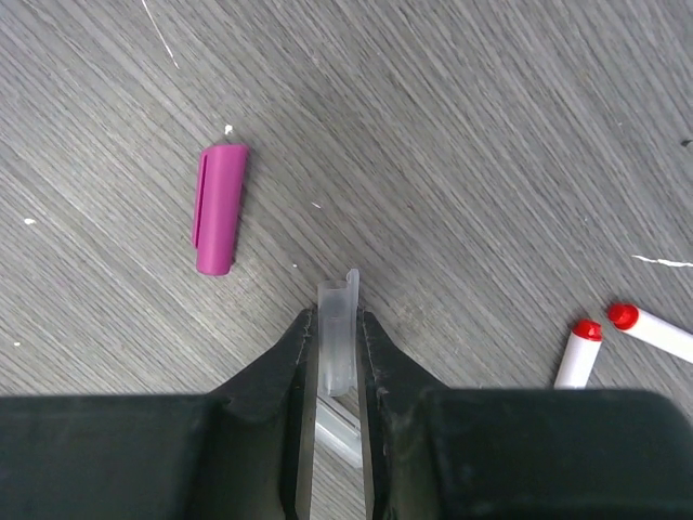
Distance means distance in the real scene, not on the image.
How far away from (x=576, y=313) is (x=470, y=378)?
0.046m

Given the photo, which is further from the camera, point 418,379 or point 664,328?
point 664,328

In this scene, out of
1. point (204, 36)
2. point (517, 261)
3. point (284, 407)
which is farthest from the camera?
point (517, 261)

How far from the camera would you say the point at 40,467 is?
0.031 metres

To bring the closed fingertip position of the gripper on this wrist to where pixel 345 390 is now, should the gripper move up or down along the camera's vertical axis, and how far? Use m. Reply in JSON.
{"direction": "down", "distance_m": 0.028}

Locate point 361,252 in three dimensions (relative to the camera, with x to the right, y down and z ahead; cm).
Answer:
(0.7, -0.4, 14.6)

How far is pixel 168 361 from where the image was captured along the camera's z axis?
0.153 m

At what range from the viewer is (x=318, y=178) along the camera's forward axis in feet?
0.457

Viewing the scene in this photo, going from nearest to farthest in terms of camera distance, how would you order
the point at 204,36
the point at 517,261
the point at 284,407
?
the point at 284,407 < the point at 204,36 < the point at 517,261

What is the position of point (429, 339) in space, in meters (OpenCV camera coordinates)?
(0.032, 0.027, 0.156)

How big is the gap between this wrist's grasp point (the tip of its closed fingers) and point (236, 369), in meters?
0.042

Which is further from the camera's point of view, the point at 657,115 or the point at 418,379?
the point at 657,115

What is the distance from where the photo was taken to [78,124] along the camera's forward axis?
131 mm

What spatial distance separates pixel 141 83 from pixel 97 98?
1.4 cm

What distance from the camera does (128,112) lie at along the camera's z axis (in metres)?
0.131

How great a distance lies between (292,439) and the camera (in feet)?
0.236

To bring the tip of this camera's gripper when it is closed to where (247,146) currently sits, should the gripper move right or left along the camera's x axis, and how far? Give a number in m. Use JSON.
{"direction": "left", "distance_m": 0.028}

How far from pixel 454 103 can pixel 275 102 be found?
0.057 m

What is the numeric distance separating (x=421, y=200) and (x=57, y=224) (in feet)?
0.397

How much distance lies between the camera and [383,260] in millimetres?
147

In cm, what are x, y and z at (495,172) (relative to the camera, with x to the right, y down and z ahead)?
(5.2, -3.1, 14.1)

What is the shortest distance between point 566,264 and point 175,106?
0.142 meters

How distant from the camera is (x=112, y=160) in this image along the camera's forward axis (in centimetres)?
13.5

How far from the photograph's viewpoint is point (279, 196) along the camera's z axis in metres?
0.140

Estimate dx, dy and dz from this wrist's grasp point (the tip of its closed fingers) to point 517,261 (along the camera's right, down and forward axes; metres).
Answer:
(0.064, -0.019, 0.000)

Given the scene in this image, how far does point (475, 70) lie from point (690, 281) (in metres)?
0.111

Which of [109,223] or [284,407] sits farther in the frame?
[109,223]
